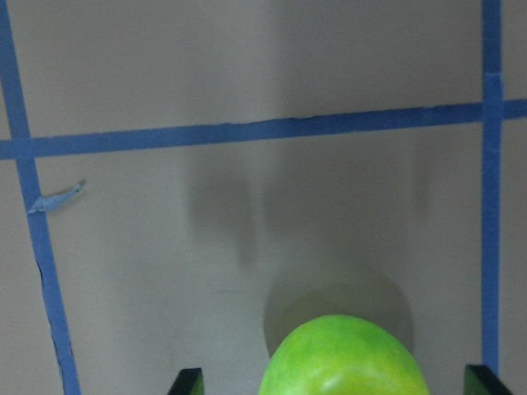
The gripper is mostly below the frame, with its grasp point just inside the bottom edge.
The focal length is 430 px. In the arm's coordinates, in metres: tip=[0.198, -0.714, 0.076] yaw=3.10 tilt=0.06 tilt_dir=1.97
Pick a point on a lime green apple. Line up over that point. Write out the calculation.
Lime green apple: at (341, 383)
Spot straight below the gripper: (323, 334)
Gap right in the image ≈ 0.007 m
Gap up in the image ≈ -0.016 m
Image right, in the arm's axes = (cos(yaw), sin(yaw)) = (cos(3.10), sin(3.10)) = (-0.999, 0.042)
Image up, in the arm's axes = (-sin(yaw), cos(yaw)) = (-0.042, -0.999)
Move = gap right · image right + gap up · image up = 0.007 · (-0.999, 0.042) + (-0.016) · (-0.042, -0.999) = (-0.006, 0.016) m
Target = tip + move = (0.198, -0.714) + (-0.006, 0.016) = (0.192, -0.698) m
Length of the move = √((-0.006)² + 0.016²) = 0.017 m
Lined up already (within 0.02 m)? 0.017 < 0.02, so yes
